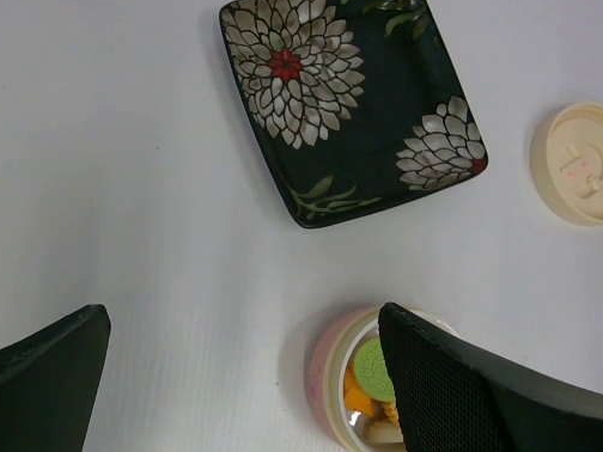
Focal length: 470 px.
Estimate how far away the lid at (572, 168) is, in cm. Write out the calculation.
Actual size ≈ 11.1 cm
Opposite edges: (572, 105), (572, 221)
Apparent size = 221 - 105 = 116 px
Distance from the camera = focal length * actual size / apparent size = 470 * 11.1 / 116 = 45.0 cm
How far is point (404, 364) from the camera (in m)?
0.125
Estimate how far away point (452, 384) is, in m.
0.096
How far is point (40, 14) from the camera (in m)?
0.353
